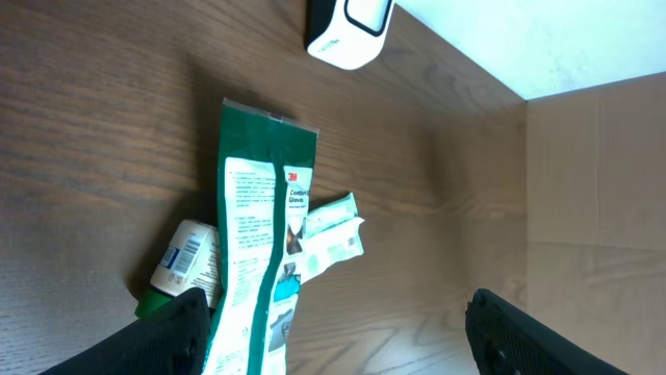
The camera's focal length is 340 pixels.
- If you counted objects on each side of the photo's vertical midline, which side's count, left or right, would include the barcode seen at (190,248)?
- left
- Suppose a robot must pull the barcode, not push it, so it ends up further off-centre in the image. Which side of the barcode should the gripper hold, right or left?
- left
